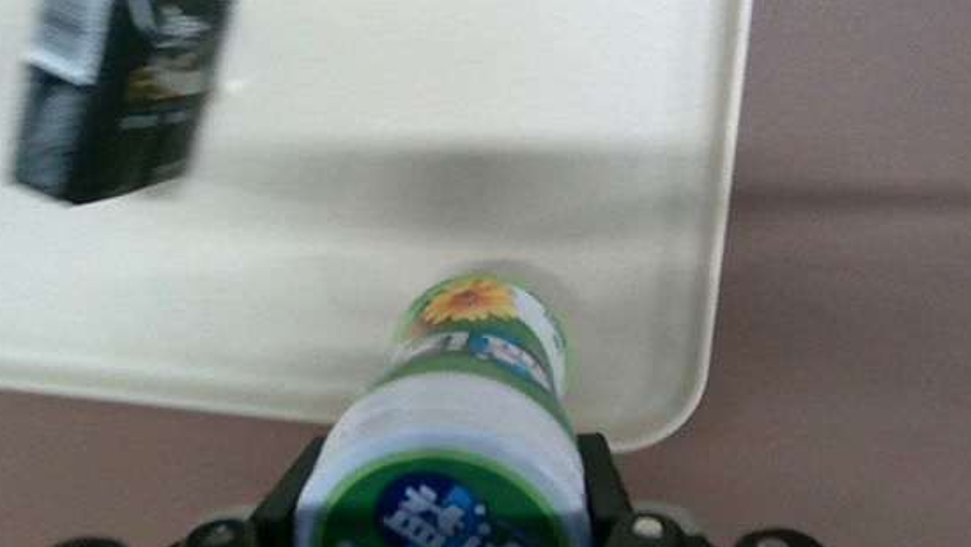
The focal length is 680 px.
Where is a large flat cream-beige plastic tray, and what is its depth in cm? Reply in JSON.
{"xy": [515, 66], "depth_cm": 22.8}
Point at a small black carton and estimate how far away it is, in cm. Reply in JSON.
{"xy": [117, 73], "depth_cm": 19.5}
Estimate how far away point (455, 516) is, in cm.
11.7
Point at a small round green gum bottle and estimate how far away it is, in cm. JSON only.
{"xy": [458, 489], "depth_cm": 11.6}
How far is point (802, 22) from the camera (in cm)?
21.3
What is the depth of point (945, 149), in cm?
21.7
